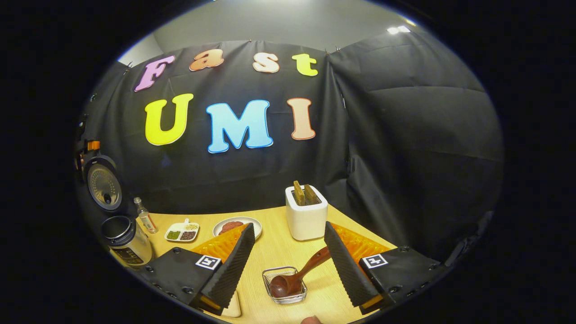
Operator: distance from camera to the spot at column 217, row 134? Use millimeters. Return JSON.
Robot: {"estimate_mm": 699}
Operator: What's the range from the camera to the spot at column 208, row 250? Use millimeters. Return JSON.
Robot: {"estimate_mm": 76}
Operator: How far into the scene is the spot at column 278, row 196, counting from the camera? Use millimeters. Return JSON.
Robot: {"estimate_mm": 862}
Operator: what is distance of the spot at column 186, row 157 to the camera
Use millimeters. Return JSON.
Robot: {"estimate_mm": 642}
Operator: What's the additional depth of the spot at column 343, row 193 compared with the spot at column 270, row 190? Use millimeters. Return JSON.
Robot: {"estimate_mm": 169}
Operator: Give an estimate of the distance between the spot at column 278, row 196 and the spot at column 270, row 190. Use millimeters. Return JSON.
Robot: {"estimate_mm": 68}
Operator: So how far away from us is the spot at column 344, row 166 in this picture? Use millimeters. Return JSON.
Robot: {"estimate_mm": 1014}
